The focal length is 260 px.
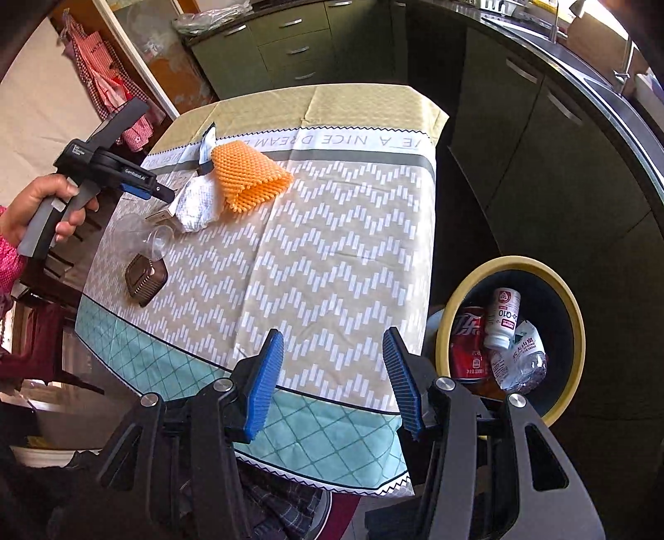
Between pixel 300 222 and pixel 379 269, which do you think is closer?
pixel 379 269

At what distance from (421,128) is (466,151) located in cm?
83.3

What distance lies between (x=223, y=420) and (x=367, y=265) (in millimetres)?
208

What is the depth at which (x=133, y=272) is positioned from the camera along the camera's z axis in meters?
0.281

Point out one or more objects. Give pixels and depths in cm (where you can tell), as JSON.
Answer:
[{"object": "red can", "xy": [467, 345], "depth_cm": 31.6}, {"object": "yellow-rimmed dark bin", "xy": [511, 266], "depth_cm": 26.7}, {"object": "brown tray", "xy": [146, 279], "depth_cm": 27.2}, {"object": "crushed clear bottle", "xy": [523, 362]}, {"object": "white bottle", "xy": [504, 318], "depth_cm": 28.2}]

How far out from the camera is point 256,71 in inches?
50.38

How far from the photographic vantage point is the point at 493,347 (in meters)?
0.290

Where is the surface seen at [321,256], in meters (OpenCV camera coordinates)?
(-0.009, -0.018, 0.264)

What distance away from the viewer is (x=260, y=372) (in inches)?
3.40

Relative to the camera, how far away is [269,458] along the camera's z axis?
0.649 ft

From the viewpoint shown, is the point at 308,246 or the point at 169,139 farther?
the point at 169,139

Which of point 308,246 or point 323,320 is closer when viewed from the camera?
point 323,320

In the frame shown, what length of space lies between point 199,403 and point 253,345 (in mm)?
184

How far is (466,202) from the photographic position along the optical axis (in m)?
0.982

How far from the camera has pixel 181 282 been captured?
28.9 cm

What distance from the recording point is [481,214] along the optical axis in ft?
3.109

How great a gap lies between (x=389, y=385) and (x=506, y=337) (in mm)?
199

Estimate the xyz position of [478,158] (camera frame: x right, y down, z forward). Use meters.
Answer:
(0.602, -0.466, 0.829)
